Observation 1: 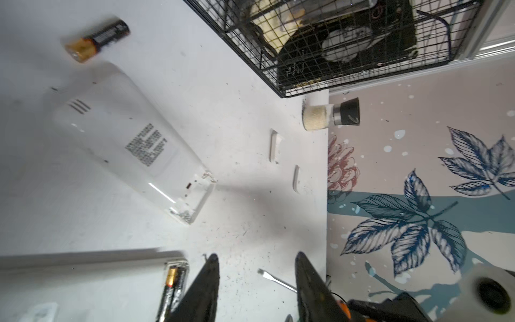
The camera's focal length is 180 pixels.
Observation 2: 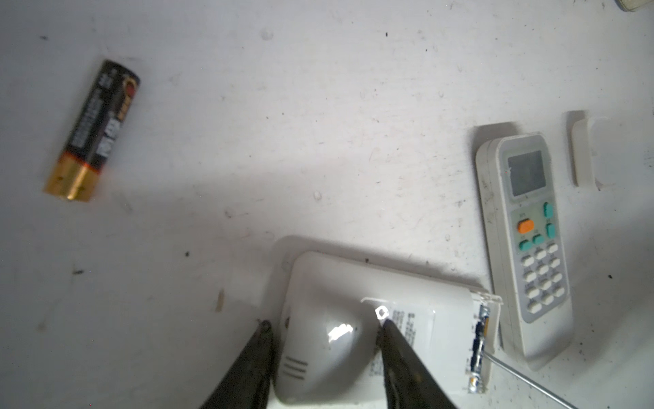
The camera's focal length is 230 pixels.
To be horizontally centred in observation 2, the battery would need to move right.
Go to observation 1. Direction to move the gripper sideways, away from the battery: right.
